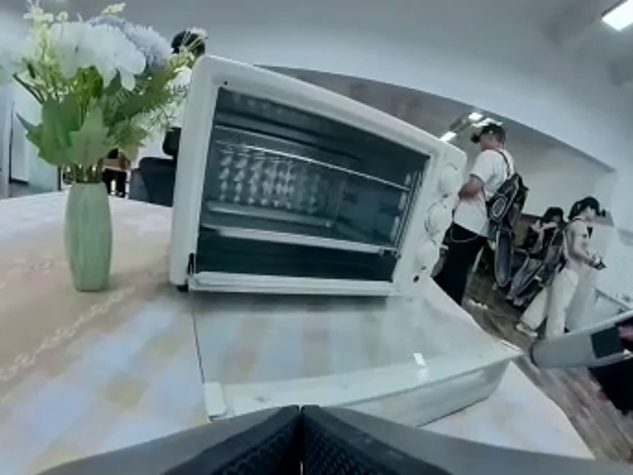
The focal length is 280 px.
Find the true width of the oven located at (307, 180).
roughly 26.7 cm

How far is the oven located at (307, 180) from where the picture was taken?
roughly 34.8 cm

